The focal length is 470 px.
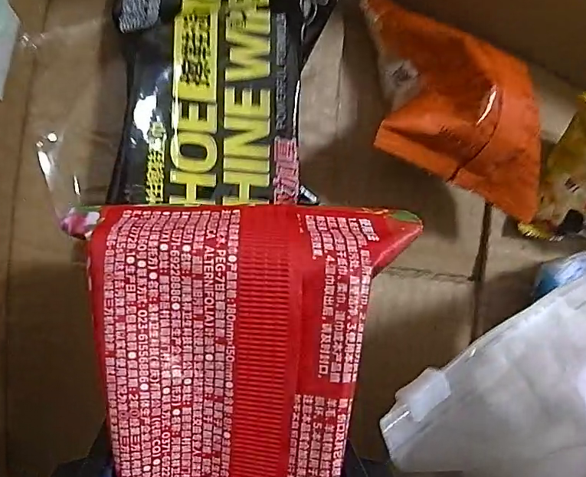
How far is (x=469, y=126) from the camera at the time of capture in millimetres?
150

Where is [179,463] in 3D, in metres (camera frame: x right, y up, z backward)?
(-0.020, -0.042, -0.079)

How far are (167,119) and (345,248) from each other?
3.65 inches

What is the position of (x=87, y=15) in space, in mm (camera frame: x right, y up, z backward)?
(-71, 85, -148)

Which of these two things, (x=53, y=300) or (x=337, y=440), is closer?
(x=337, y=440)

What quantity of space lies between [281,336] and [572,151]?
0.580 ft

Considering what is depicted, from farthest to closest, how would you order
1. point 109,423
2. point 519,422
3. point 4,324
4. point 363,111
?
1. point 363,111
2. point 4,324
3. point 519,422
4. point 109,423

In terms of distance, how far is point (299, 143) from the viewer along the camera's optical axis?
170 millimetres

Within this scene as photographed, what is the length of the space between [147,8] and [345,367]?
0.141m

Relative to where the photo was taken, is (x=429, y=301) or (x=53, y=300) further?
(x=429, y=301)

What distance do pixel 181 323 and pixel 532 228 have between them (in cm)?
18.1

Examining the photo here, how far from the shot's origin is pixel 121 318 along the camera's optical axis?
7.6cm

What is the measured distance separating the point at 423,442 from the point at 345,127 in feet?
0.376

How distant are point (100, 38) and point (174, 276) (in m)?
0.117

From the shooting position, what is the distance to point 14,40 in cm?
12.8

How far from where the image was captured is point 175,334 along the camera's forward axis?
7.7 centimetres

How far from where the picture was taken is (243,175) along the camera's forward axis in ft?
0.508

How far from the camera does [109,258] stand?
0.075 m

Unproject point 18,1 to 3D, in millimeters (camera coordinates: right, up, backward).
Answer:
(-88, 85, -126)

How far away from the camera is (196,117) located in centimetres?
15.1

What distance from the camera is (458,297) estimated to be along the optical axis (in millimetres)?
191

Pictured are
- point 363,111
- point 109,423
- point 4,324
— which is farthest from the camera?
point 363,111

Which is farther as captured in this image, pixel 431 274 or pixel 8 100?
pixel 431 274
